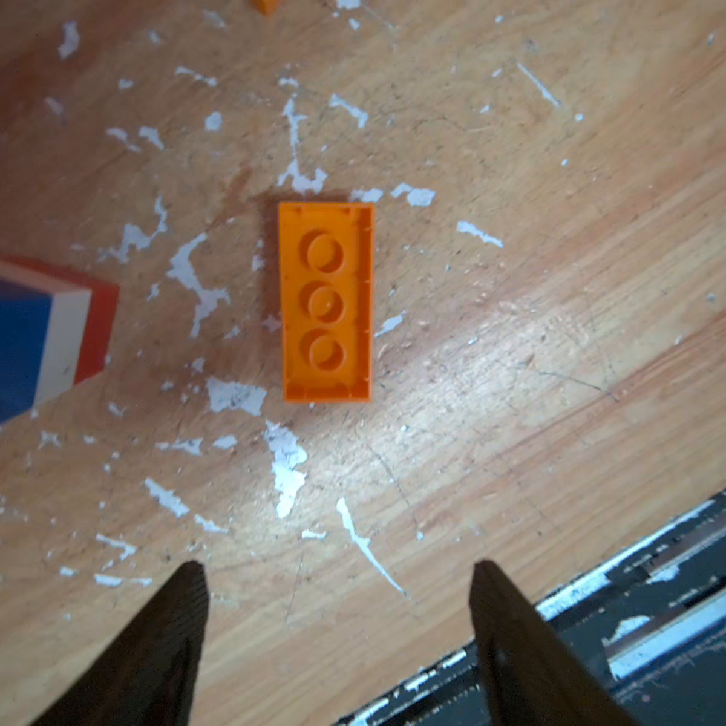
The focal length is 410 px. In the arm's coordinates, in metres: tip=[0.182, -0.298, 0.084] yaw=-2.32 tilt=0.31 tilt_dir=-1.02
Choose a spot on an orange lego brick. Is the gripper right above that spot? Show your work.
Orange lego brick: pixel (326, 233)
Spot straight below the gripper: (320, 455)
Offset right in the image ≈ 0.002 m
Offset up in the image ≈ 0.080 m
Image right, in the arm's axes = (cos(yaw), sin(yaw)) = (cos(-2.32), sin(-2.32)) = (-0.681, -0.732)
Image up, in the arm's axes = (-sin(yaw), cos(yaw)) = (0.732, -0.681)
Move = offset right × image right + offset up × image up = 0.002 × (-0.681, -0.732) + 0.080 × (0.732, -0.681) = (0.057, -0.056) m
Target = tip + move = (0.182, -0.298) + (0.057, -0.056) = (0.239, -0.354) m
Distance to move = √(0.057² + (-0.056)²) = 0.080 m
Lined up (within 0.02 m)? 0.080 ≥ 0.02, so no
